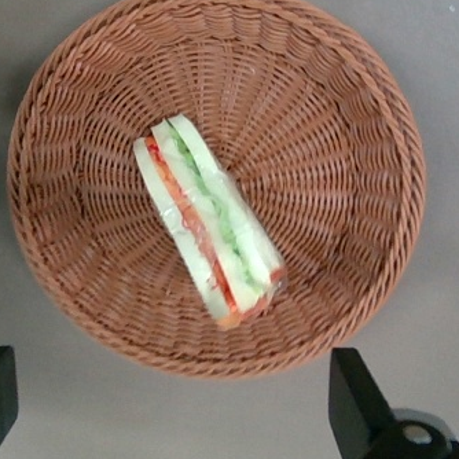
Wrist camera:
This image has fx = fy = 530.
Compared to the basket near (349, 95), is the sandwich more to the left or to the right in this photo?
left
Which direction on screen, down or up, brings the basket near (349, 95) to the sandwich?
down
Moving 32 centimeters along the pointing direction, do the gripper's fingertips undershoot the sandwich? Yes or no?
no
